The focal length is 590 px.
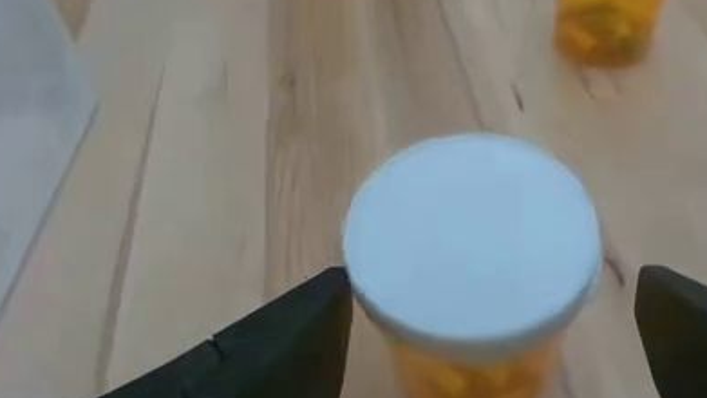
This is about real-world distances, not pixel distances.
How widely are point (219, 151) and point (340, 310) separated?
0.448ft

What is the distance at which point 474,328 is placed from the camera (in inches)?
3.52

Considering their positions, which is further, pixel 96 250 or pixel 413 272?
pixel 96 250

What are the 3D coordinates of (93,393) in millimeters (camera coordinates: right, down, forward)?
(-70, 53, 171)

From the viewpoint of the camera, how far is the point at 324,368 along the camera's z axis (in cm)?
9.1

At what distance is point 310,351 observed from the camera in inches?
3.30

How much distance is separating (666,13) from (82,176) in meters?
0.236

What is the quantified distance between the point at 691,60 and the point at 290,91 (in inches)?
6.15

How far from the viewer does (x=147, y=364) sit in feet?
0.569

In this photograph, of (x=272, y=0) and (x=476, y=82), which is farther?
(x=272, y=0)

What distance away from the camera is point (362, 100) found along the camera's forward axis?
0.740ft

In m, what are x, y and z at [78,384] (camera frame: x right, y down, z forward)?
(-0.074, 0.051, 0.174)

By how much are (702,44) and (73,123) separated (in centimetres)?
24.5

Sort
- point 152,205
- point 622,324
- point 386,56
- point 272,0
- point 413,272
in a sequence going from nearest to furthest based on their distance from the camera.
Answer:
point 413,272 < point 622,324 < point 152,205 < point 386,56 < point 272,0

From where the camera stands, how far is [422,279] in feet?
0.316

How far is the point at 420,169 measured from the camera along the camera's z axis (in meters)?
0.110

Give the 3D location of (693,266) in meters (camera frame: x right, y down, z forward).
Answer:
(0.098, 0.020, 0.157)

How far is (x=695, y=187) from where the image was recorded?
173 mm

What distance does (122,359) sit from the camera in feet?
0.578

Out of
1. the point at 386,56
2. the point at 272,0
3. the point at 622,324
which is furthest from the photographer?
the point at 272,0

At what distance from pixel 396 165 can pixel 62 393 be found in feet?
0.401

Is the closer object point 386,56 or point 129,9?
point 386,56
